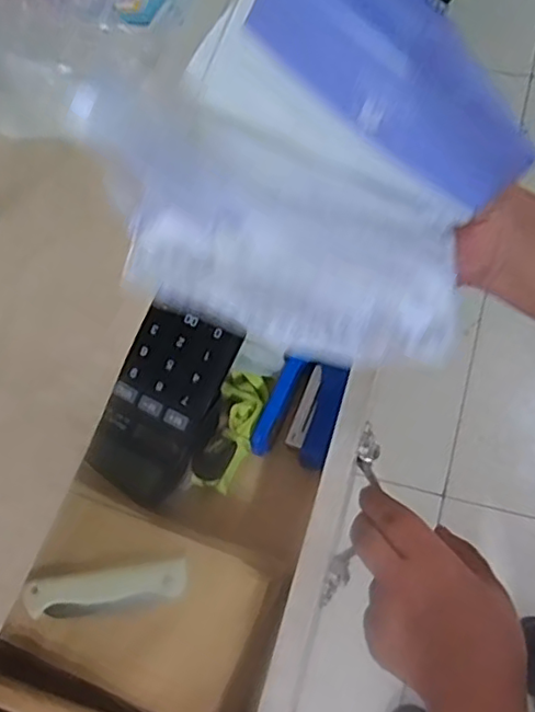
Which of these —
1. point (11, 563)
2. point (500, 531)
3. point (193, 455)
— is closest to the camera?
point (11, 563)

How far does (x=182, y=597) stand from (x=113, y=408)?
14.7 centimetres

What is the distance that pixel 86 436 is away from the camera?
36.8 centimetres

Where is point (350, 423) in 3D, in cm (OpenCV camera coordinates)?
(4.6, 3.9, 37.9)

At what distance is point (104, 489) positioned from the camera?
0.440 metres

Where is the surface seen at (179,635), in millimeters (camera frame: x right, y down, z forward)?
(-52, 166, 377)

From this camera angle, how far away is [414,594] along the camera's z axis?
35.9 centimetres

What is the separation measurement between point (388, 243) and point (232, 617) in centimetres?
23.2

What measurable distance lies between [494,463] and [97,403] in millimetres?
1187

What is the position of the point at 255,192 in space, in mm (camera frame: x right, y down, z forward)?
(-5, -63, 267)

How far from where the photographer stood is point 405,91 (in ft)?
0.878

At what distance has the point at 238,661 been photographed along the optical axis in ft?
1.213

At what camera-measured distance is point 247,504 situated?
462 mm

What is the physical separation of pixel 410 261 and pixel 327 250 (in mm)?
39

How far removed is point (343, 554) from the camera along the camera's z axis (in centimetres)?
40.8

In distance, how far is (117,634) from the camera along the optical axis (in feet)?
1.263

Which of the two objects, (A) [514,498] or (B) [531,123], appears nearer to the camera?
(A) [514,498]

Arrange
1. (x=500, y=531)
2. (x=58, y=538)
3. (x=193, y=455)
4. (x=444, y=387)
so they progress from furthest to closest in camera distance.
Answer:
(x=444, y=387) → (x=500, y=531) → (x=193, y=455) → (x=58, y=538)

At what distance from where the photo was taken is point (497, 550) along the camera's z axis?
126.5 centimetres

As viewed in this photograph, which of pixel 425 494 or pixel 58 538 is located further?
pixel 425 494

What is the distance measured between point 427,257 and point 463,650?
0.686 ft

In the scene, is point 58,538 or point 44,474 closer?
point 44,474

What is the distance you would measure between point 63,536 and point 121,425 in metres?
0.090
